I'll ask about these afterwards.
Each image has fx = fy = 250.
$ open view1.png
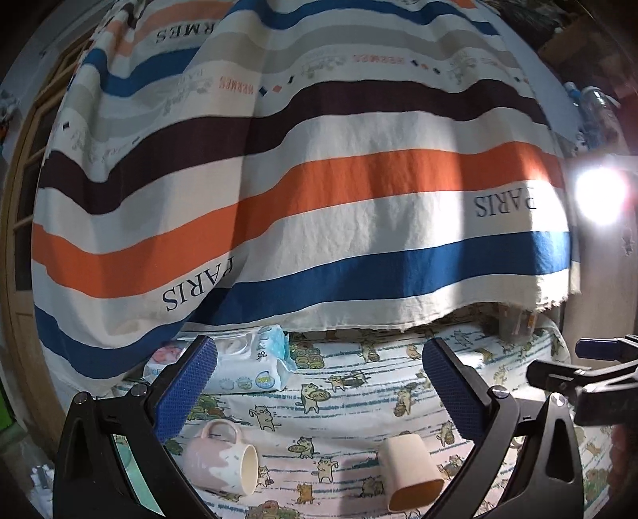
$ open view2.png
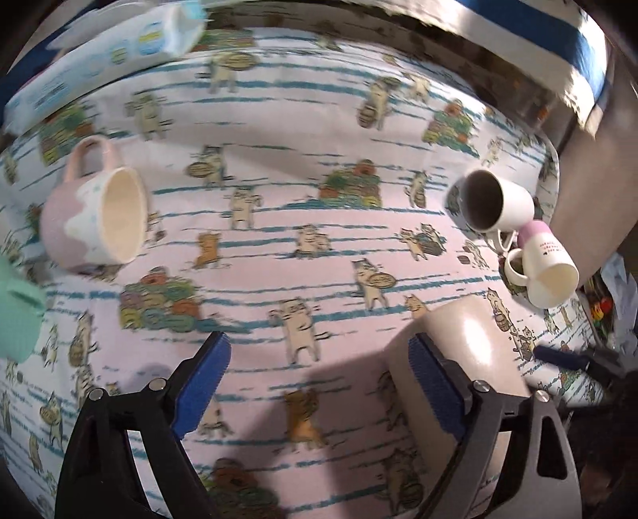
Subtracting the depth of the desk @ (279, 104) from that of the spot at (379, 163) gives 76 millimetres.
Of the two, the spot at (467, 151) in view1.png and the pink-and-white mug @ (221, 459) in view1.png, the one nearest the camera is the pink-and-white mug @ (221, 459) in view1.png.
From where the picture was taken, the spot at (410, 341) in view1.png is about 399 millimetres away.
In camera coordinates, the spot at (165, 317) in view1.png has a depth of 286 millimetres.
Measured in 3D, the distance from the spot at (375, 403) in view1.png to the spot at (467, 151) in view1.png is 418 millimetres.
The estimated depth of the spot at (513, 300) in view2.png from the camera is 220 millimetres.
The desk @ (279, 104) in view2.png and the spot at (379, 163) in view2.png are 125 millimetres apart.
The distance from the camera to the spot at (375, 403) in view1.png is 293 millimetres.
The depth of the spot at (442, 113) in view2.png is 194 millimetres.
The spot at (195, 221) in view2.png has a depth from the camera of 214 millimetres.
